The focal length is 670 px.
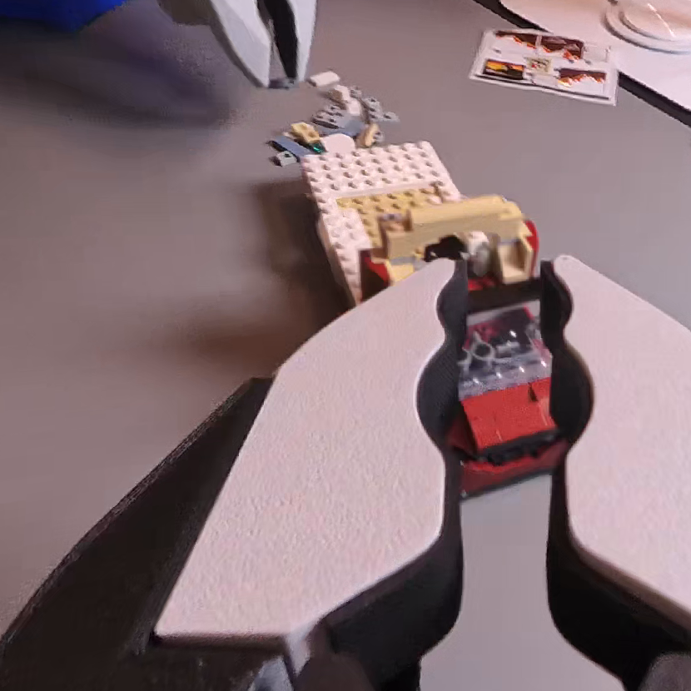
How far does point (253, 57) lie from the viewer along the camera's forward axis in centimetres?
33.4

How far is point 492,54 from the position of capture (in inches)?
17.63

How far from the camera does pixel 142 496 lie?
8.6 centimetres

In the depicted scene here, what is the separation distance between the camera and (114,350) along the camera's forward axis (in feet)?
0.933

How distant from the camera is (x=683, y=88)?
408 millimetres

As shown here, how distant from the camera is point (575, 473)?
0.076 m
